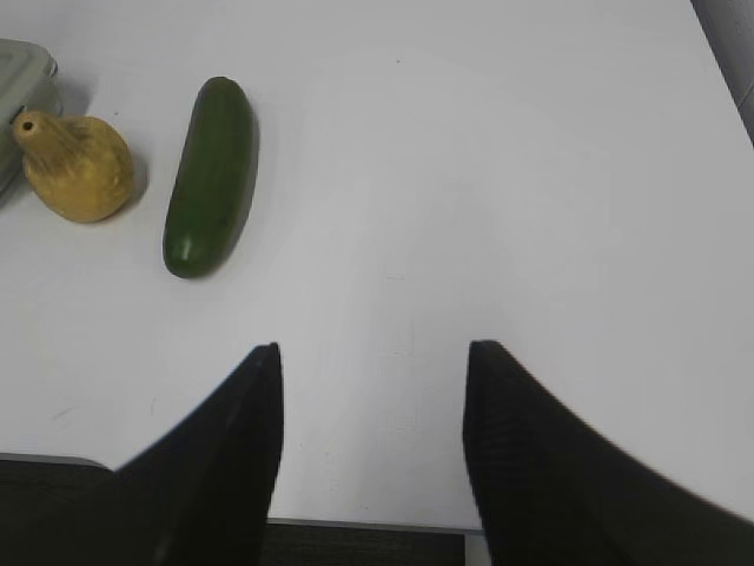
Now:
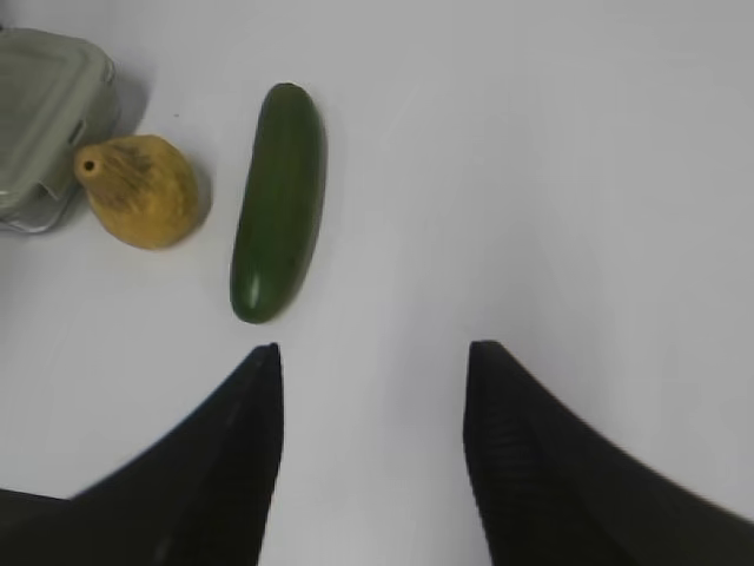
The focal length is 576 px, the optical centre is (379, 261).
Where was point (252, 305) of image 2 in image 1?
[185, 259]
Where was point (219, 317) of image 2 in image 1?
[152, 277]
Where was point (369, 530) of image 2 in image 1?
[299, 456]
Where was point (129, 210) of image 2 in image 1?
[65, 174]
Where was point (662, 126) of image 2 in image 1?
[556, 112]
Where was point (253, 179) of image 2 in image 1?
[187, 153]
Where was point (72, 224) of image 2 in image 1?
[10, 206]
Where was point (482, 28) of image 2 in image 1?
[398, 42]
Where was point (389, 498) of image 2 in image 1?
[319, 426]
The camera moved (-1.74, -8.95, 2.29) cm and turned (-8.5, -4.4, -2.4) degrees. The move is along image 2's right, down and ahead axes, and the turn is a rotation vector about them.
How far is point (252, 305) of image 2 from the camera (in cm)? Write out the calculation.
In image 1: (185, 259)
Lens distortion: small
Corrected for the turn = (185, 259) rotated by (8.5, 4.4, 2.4) degrees = (233, 167)
Disparity in y = 167 - 305 = -138 px
Pixels from centre = 167 - 261 = -94 px
Depth = (focal length * move down - pixels from centre * move ahead) / disparity = (576 * (-8.95) - (-94) * 2.29) / (-138) = (-5155.2 - (-215.26)) / (-138) = -4939.94 / (-138) = 35.8 cm
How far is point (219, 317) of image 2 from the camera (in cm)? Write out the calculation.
In image 1: (152, 277)
Lens distortion: small
Corrected for the turn = (152, 277) rotated by (8.5, 4.4, 2.4) degrees = (201, 183)
Disparity in y = 183 - 317 = -134 px
Pixels from centre = 183 - 261 = -78 px
Depth = (focal length * move down - pixels from centre * move ahead) / disparity = (576 * (-8.95) - (-78) * 2.29) / (-134) = (-5155.2 - (-178.62)) / (-134) = -4976.58 / (-134) = 37.1 cm
